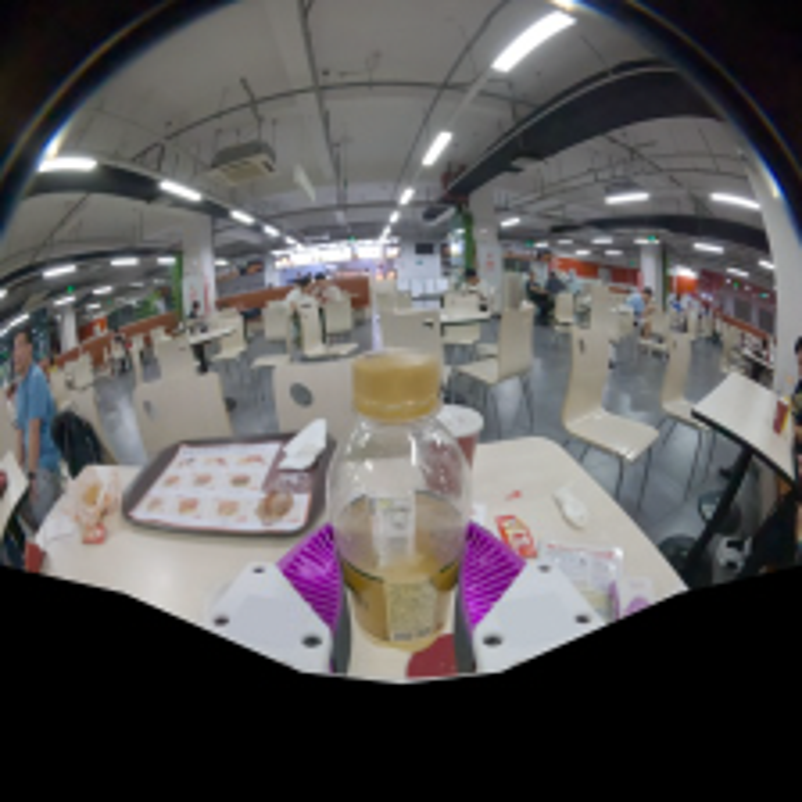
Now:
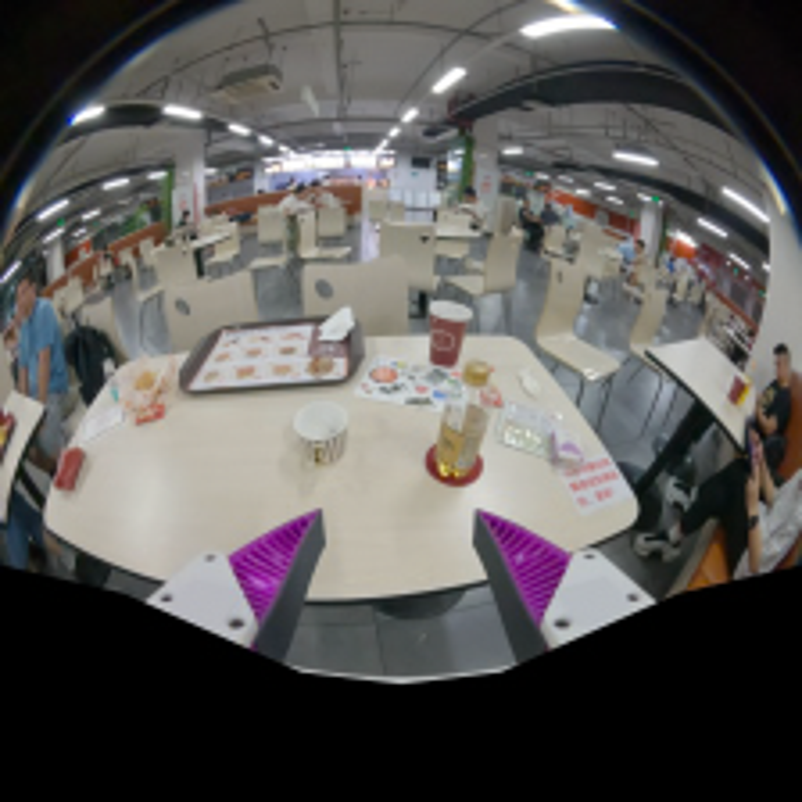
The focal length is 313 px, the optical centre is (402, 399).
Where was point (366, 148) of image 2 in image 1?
[371, 237]
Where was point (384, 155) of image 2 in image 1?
[389, 244]
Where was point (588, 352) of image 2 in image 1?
[622, 426]
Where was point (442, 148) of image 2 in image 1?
[443, 231]
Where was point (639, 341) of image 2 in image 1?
[670, 399]
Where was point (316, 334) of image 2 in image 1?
[279, 459]
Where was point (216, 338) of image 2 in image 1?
[173, 454]
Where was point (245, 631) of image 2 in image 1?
on the gripper
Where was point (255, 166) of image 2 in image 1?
[265, 259]
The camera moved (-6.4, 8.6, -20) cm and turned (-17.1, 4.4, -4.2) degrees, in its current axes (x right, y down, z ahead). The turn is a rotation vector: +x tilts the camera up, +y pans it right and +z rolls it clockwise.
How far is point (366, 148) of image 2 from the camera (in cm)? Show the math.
Match in image 1: (371, 237)
Lens distortion: too large to triangulate
Depth ≈ 547.2 cm
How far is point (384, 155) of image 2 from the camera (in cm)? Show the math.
Match in image 1: (389, 244)
Lens distortion: too large to triangulate
Depth ≈ 562.6 cm
